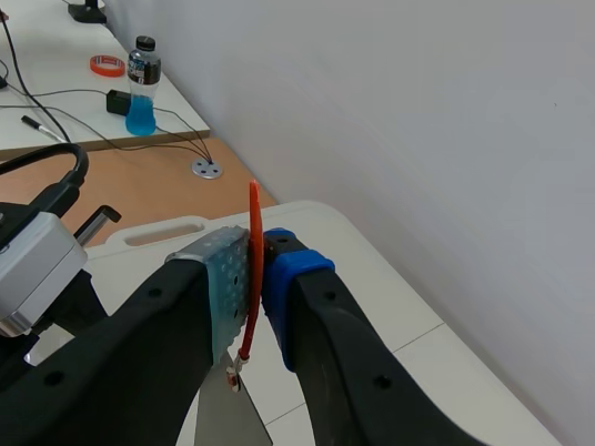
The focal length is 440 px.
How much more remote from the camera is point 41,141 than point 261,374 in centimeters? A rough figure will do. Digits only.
48
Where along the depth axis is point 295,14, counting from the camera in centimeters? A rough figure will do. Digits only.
83
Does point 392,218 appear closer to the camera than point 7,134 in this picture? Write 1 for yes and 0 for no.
1
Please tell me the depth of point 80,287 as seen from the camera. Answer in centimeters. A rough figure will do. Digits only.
23
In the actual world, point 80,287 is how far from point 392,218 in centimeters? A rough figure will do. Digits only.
60
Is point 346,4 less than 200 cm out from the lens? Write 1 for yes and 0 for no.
1
